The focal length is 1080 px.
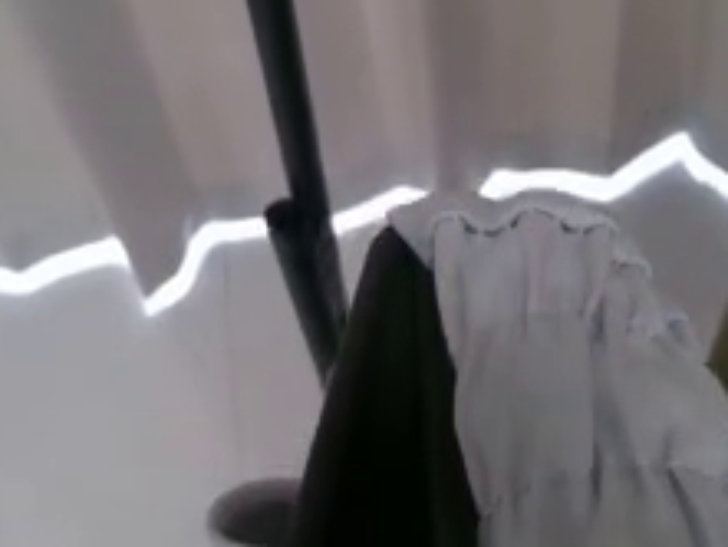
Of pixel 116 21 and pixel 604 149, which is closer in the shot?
pixel 116 21

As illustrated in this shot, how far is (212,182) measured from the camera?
1457 mm

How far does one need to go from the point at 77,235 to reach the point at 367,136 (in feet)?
1.39

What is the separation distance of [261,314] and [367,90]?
1.040 feet

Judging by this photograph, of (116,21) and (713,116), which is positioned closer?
(116,21)

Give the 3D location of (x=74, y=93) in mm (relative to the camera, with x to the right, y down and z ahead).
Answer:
(-338, -209, 1256)

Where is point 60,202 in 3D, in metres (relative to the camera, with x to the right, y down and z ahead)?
(-0.406, -0.095, 1.446)

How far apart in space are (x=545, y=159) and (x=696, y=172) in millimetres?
204

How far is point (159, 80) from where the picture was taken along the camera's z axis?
129.5cm

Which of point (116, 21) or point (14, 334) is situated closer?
point (116, 21)

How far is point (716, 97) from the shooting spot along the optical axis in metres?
1.39

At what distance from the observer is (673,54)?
137.6 centimetres

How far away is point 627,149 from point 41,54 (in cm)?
78.2

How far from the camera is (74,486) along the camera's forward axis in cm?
128.5

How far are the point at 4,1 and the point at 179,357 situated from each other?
479 millimetres

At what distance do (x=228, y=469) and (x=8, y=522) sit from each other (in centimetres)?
26.8

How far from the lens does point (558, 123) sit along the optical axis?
1465 millimetres

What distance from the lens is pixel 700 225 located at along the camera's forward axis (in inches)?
55.35

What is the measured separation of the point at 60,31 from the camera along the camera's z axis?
120.0cm

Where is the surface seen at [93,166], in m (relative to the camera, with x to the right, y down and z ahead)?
(-0.335, -0.133, 1.340)

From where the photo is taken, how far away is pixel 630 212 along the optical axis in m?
1.41
